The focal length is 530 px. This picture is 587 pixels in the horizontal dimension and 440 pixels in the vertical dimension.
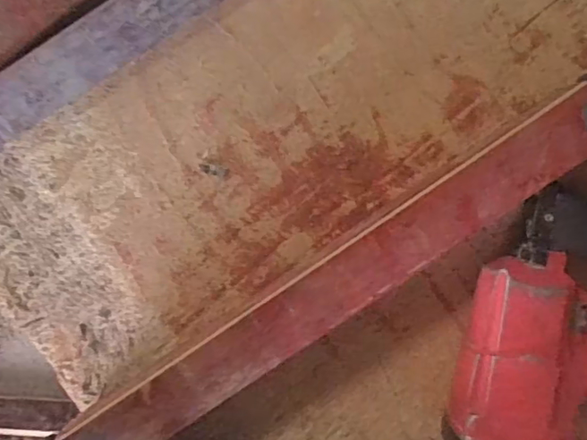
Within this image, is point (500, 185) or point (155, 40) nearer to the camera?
point (500, 185)

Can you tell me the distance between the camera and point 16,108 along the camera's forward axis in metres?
0.47

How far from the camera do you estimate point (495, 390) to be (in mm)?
398

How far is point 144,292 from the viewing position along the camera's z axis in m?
0.51

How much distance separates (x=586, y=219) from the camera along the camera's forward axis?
1.470 ft

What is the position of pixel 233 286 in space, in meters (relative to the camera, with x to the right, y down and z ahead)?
(-0.052, 0.059, 0.493)

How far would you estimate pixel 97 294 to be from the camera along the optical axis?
20.43 inches

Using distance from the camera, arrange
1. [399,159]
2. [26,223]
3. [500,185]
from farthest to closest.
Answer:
1. [26,223]
2. [399,159]
3. [500,185]

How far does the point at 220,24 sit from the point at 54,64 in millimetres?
143

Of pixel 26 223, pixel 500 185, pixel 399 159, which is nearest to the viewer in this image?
pixel 500 185

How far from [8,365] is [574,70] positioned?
51.76 inches

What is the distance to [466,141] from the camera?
44.8 cm

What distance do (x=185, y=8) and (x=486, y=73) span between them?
0.26m

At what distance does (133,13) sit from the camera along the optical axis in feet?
1.45

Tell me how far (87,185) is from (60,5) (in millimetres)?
157

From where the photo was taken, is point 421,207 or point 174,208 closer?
point 421,207

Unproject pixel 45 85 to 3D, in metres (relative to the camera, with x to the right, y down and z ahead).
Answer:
(-0.211, -0.117, 0.467)

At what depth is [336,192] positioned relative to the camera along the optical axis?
47.1 centimetres

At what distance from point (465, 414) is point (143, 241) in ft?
1.02

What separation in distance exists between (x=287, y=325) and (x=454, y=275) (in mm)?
154

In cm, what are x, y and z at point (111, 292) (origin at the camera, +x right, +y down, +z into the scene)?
(-16.7, 6.6, 51.4)

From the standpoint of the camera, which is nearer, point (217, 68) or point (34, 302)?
point (217, 68)

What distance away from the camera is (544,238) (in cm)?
40.1
